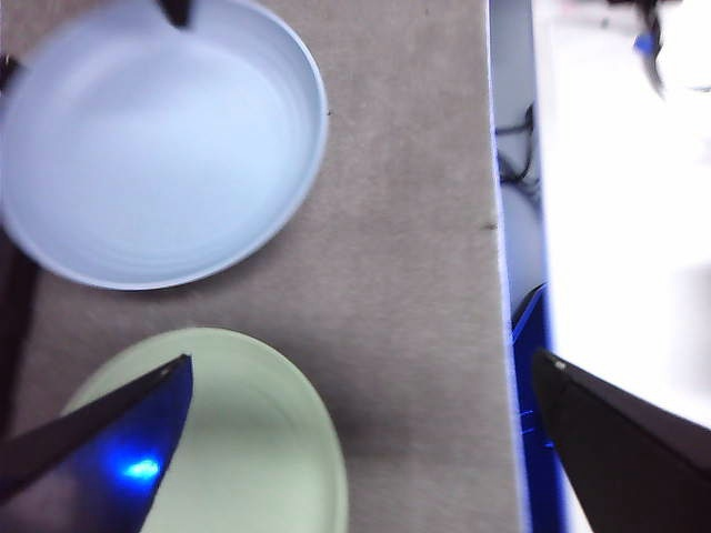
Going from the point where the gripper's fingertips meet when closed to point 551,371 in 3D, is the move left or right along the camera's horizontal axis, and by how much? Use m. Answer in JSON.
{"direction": "right", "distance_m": 0.045}

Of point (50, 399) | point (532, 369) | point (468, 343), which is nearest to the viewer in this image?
point (532, 369)

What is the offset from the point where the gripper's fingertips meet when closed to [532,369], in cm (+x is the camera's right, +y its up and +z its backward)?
(4.5, 0.0, -0.2)

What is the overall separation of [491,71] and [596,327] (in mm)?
225

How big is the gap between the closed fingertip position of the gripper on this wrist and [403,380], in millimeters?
196

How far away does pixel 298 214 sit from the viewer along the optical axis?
0.375 meters

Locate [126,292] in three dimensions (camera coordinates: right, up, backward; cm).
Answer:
(-18.0, -1.9, -38.3)

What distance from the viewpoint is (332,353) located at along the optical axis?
0.336m

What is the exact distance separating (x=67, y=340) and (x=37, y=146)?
14.5cm

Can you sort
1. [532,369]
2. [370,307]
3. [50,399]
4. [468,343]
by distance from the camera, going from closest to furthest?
[532,369], [468,343], [370,307], [50,399]

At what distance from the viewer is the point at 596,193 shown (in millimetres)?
340

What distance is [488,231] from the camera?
1.126 ft

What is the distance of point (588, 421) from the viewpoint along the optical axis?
106 millimetres

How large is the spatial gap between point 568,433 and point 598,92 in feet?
1.058

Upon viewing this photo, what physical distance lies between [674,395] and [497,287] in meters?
0.116

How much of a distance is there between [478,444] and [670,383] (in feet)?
0.380

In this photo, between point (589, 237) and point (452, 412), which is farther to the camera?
point (589, 237)

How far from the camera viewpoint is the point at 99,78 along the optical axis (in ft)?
1.294

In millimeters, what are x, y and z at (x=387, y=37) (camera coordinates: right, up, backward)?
(19, 190, -418)

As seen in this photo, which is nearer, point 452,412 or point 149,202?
point 452,412

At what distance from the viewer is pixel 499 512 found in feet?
0.943

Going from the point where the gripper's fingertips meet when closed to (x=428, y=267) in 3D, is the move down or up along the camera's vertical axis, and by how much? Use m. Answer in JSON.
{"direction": "up", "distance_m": 0.027}

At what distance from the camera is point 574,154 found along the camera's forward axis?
35.3 centimetres

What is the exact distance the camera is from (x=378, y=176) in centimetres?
37.4

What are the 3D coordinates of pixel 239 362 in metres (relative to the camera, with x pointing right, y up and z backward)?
(-0.084, -0.064, -0.340)

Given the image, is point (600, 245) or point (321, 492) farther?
point (600, 245)

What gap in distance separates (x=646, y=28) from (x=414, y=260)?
0.245 m
